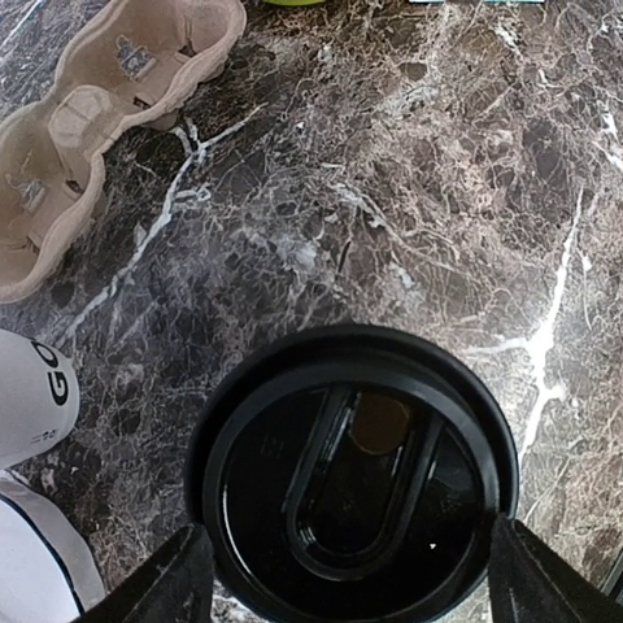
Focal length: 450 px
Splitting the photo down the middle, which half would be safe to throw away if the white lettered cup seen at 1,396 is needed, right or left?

Right

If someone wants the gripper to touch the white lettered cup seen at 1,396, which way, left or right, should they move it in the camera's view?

Left

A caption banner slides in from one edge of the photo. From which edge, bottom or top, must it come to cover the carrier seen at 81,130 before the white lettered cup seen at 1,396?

Top

